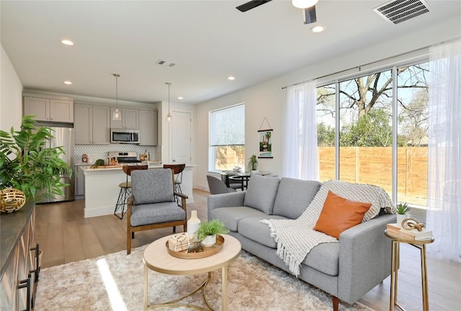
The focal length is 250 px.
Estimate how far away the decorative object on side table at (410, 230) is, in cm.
170.0
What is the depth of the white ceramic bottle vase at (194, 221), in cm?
205.5
